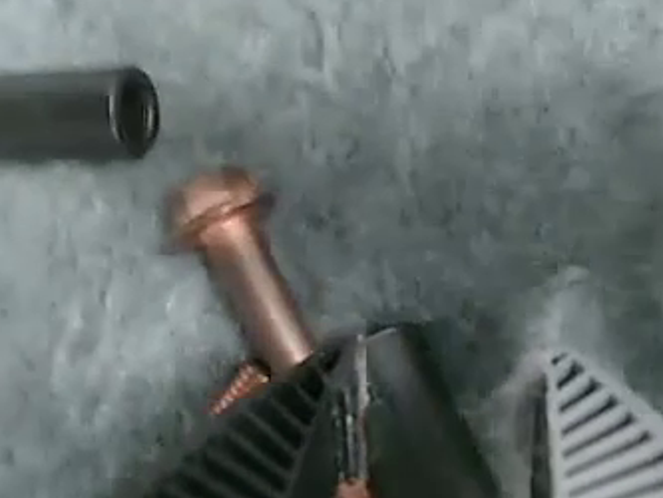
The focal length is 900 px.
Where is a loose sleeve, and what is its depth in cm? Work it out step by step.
Position in the image: (62, 114)
Endpoints: (56, 71), (60, 161)
Apparent size = √((60 - 56)² + (161 - 71)²) = 90 px
Real size ≈ 1.7 cm
Depth = focal length · real size / apparent size = 900 · 1.7 / 90 = 17.0 cm
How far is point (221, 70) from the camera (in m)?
0.176
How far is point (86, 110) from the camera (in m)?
0.165
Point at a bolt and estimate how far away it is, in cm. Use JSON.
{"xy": [245, 277], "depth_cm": 16.1}
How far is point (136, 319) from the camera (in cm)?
17.2
